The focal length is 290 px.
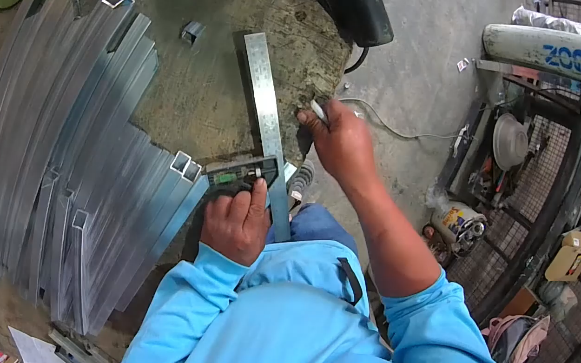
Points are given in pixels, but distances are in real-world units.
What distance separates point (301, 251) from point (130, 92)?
16.34 inches

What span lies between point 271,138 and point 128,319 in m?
0.47

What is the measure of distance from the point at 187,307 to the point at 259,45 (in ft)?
1.14

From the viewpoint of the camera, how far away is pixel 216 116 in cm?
36.6

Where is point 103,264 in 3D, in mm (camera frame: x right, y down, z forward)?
(-303, 142, 385)

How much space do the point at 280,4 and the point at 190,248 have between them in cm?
39.1

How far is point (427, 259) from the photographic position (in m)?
0.34

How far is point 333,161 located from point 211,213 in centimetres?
17.9

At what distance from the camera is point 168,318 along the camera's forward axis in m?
0.32

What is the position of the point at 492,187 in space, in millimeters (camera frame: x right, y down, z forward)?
(1201, 36, 1365)

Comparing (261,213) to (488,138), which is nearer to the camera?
(261,213)

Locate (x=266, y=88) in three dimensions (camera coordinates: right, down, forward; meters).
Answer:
(-0.027, -0.114, 0.340)

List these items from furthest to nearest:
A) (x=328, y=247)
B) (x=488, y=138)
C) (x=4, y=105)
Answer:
(x=488, y=138) > (x=328, y=247) > (x=4, y=105)

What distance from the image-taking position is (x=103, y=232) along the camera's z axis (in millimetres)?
363

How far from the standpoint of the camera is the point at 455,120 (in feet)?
4.44

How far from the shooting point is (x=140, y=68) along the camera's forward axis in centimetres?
29.4

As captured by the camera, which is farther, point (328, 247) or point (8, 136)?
point (328, 247)

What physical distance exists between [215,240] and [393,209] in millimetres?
240

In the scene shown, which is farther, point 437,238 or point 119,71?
point 437,238

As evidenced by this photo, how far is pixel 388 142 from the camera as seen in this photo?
4.234 feet

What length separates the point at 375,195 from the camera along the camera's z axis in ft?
1.13

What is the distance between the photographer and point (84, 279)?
0.39m

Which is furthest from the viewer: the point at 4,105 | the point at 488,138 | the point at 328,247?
the point at 488,138
